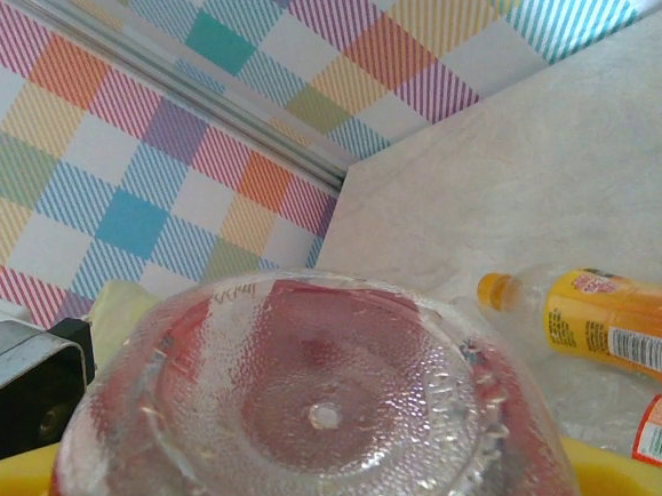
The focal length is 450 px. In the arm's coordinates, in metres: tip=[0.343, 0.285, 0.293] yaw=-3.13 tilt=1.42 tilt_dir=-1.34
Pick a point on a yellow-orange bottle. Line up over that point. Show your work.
Yellow-orange bottle: at (599, 320)
Spot straight below the gripper: right of the picture
Gap right in the picture ≈ 0.015 m (measured parallel to the ground, though from here the point appears left of the landing spot)
Gap up in the picture ≈ 0.138 m
Picture right, in the arm's axes = (cos(yaw), sin(yaw)) = (cos(-3.13), sin(-3.13)) = (-1.000, -0.012)
Picture up, in the arm's axes = (-sin(yaw), cos(yaw)) = (0.012, -1.000)
Move = gap right · picture right + gap up · picture up = 0.015 · (-1.000, -0.012) + 0.138 · (0.012, -1.000) = (-0.013, -0.138) m
Target = tip + move = (0.343, 0.285) + (-0.013, -0.138) = (0.330, 0.147) m
Distance to move = √((-0.013)² + (-0.138)²) = 0.139 m
Lined up to begin with (within 0.02 m)? 0.139 ≥ 0.02, so no
